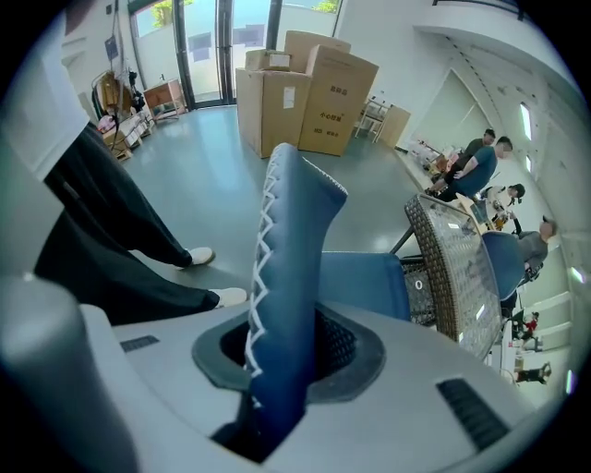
From where this photo was taken, how far away is the surface at 347,149? [millimetres] No need to be exact. Digits only. 1750
Is the surface at 358,215 less than 600 millimeters from the camera? nope
Looking at this photo, is the surface at 208,255 or the surface at 357,147 farther from where the picture was taken? surface at 357,147
